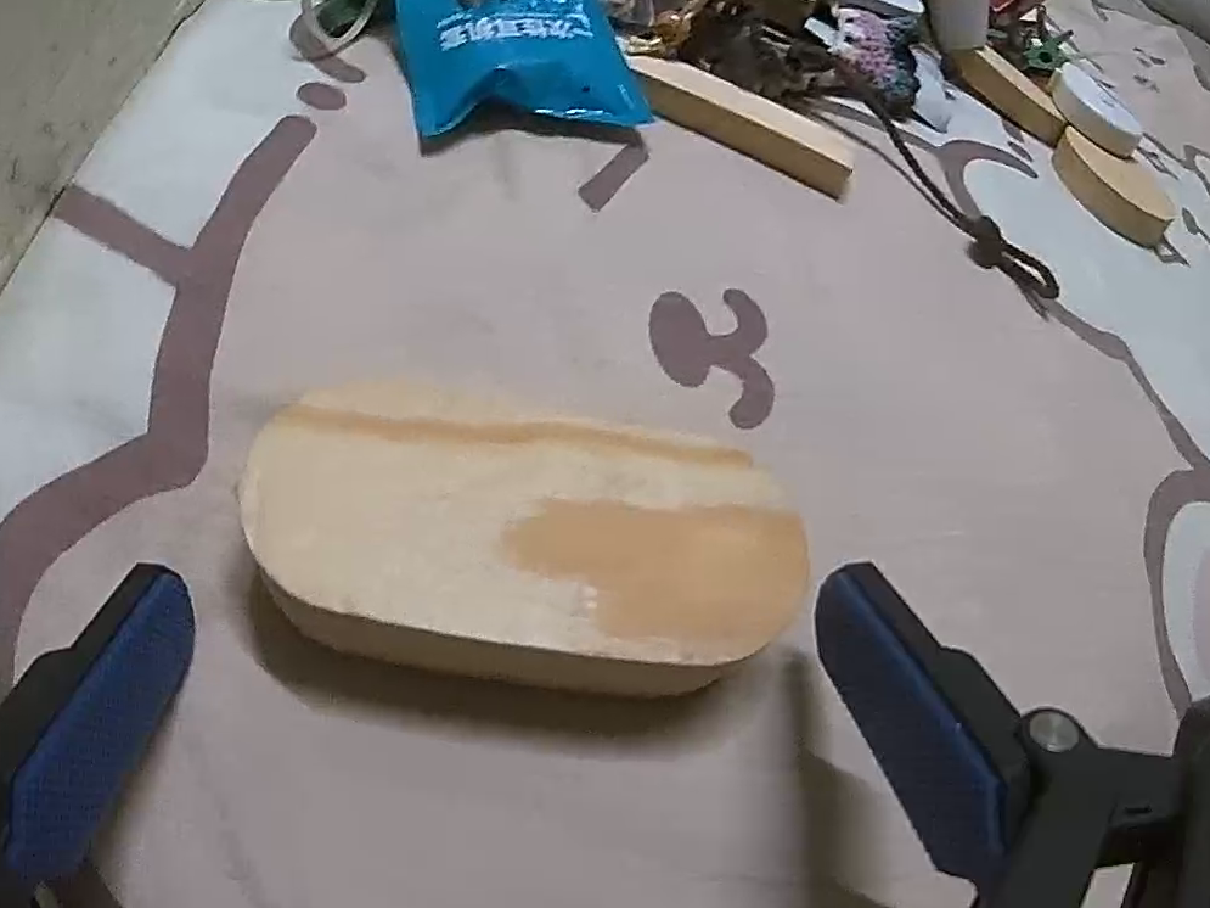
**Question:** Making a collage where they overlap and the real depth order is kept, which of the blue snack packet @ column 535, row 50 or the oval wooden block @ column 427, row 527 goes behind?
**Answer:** The blue snack packet.

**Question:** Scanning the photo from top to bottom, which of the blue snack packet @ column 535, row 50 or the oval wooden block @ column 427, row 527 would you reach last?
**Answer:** The oval wooden block.

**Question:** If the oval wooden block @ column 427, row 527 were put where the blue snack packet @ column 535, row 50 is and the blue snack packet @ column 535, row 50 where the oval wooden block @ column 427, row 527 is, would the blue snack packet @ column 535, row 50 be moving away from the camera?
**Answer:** No.

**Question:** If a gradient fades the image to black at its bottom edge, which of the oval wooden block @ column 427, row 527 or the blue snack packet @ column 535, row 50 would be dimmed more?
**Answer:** The oval wooden block.

